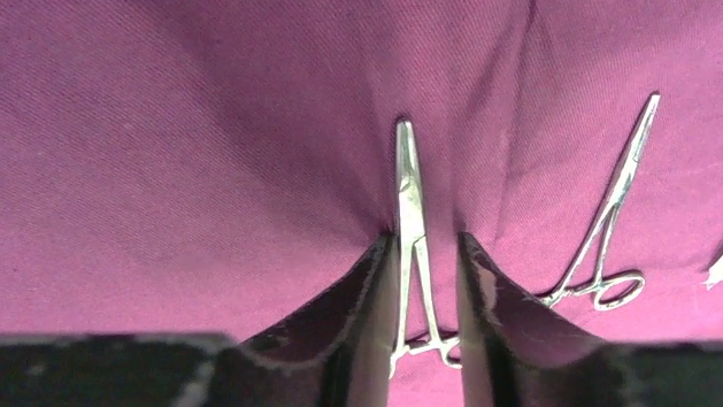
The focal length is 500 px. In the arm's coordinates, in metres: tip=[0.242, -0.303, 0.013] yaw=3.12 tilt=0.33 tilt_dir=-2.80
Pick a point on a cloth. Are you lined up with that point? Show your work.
Cloth: at (190, 52)
Going straight down, the gripper lands at: (423, 242)
Gap right in the picture ≈ -0.044 m
Gap up in the picture ≈ 0.072 m
Picture right, in the arm's axes = (cos(yaw), sin(yaw)) = (cos(3.12), sin(3.12)) = (-1.000, 0.022)
Picture up, in the arm's axes = (-sin(yaw), cos(yaw)) = (-0.022, -1.000)
Move = gap right * picture right + gap up * picture up = -0.044 * (-1.000, 0.022) + 0.072 * (-0.022, -1.000) = (0.042, -0.073) m
New position = tip + move = (0.242, -0.303) + (0.042, -0.073) = (0.284, -0.376) m
Distance to move = sqrt(0.042^2 + (-0.073)^2) = 0.084 m
Lined up (within 0.02 m)? 0.084 >= 0.02, so no
